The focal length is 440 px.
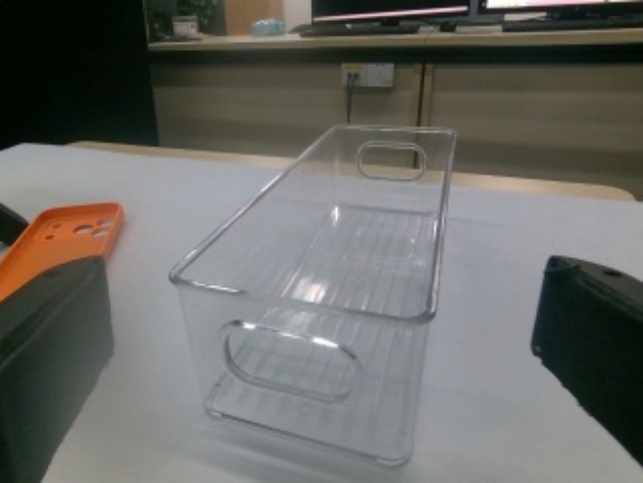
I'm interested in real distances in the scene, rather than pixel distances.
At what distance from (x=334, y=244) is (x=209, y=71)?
4.895ft

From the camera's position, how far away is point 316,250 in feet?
1.083

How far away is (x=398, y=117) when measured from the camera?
1.534m

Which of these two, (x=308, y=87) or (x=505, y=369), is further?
(x=308, y=87)

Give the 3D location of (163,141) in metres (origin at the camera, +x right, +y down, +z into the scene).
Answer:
(-0.672, -0.424, 1.802)

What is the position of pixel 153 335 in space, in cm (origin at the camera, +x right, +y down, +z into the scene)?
(-9.7, 5.4, 24.5)

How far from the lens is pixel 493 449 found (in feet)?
0.606

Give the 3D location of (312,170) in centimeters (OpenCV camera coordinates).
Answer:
(-0.7, -5.2, 32.1)

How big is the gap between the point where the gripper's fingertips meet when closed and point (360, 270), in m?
0.195

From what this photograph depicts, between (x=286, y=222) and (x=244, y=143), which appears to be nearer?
(x=286, y=222)

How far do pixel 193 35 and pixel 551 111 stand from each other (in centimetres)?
151.2

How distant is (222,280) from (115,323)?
0.335 feet

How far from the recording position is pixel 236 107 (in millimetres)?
1654

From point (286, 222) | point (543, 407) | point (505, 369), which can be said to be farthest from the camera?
point (286, 222)

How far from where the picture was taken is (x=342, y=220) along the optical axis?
376 mm

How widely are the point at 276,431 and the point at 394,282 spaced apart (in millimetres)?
135

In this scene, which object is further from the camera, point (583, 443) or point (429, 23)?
point (429, 23)

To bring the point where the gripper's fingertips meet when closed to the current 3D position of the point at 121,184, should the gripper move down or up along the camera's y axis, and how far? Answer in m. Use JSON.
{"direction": "up", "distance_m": 0.070}

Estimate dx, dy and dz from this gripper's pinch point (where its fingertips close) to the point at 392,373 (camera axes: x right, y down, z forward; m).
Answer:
(0.027, 0.040, 0.044)

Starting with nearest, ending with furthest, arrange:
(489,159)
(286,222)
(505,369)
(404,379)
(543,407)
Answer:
(404,379) → (543,407) → (505,369) → (286,222) → (489,159)

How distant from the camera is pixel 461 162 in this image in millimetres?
1556

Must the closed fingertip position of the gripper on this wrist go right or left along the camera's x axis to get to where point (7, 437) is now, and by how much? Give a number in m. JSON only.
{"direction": "left", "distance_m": 0.041}

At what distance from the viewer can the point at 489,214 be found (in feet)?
1.257

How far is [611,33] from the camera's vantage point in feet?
3.788

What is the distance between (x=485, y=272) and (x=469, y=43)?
2.997ft

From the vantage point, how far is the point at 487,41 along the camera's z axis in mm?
1070

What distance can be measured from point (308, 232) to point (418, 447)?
18.2cm
